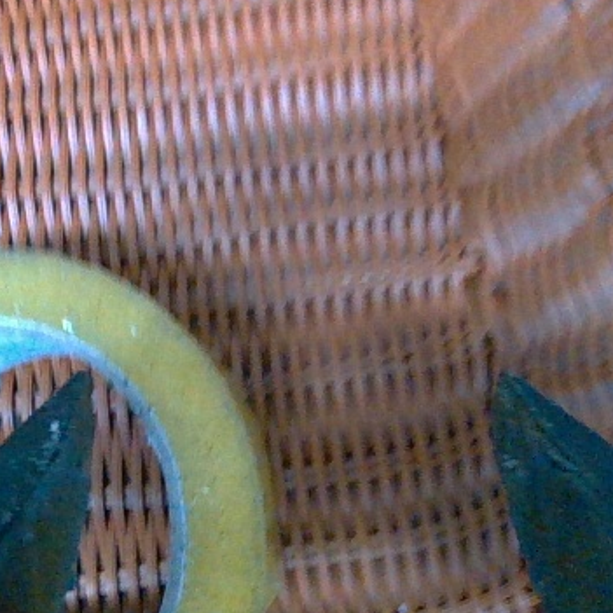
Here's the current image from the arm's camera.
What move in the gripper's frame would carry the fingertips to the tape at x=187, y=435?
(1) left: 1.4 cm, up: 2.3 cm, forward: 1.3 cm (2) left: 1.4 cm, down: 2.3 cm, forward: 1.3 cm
(2)
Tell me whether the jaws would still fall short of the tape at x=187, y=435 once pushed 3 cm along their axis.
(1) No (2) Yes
(1)
